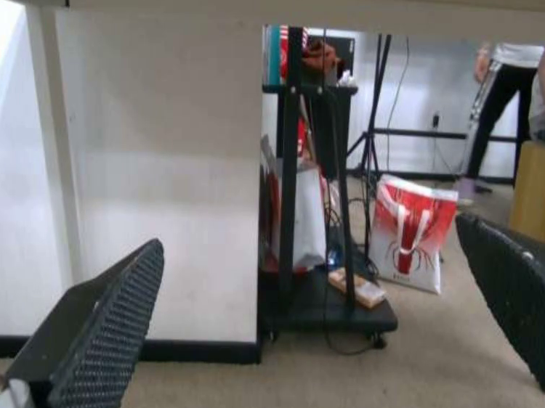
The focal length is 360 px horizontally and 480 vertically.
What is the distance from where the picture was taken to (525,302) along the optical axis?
0.084m

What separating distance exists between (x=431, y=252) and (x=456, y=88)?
6.649 ft

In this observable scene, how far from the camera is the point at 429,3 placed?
2.146 feet

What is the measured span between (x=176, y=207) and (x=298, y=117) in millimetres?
362

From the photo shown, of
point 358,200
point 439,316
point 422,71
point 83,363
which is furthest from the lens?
point 422,71

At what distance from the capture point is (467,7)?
65.6cm

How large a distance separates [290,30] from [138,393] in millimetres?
762

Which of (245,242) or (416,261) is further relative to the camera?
(416,261)

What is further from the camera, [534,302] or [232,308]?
[232,308]

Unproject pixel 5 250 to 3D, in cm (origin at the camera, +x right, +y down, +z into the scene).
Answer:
(-65.0, 8.6, 87.1)

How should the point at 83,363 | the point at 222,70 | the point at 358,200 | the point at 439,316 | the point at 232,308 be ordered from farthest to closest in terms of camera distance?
1. the point at 358,200
2. the point at 439,316
3. the point at 232,308
4. the point at 222,70
5. the point at 83,363

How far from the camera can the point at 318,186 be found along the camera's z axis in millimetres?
1119

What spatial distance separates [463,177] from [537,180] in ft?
3.028

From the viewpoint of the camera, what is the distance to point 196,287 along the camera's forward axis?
2.965 feet

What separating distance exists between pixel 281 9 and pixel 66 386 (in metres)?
0.659

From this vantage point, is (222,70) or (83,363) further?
(222,70)

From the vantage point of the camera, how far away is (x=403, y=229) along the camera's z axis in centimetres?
130.1

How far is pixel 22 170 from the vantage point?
0.833 meters

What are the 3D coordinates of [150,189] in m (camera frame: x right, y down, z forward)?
(-0.287, -0.025, 0.848)

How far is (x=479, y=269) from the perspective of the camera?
0.104 m

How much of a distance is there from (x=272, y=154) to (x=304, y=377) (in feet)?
1.792

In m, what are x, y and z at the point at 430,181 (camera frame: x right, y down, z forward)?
(1.341, -0.141, 2.949)

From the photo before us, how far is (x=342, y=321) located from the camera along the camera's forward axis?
100.2 cm
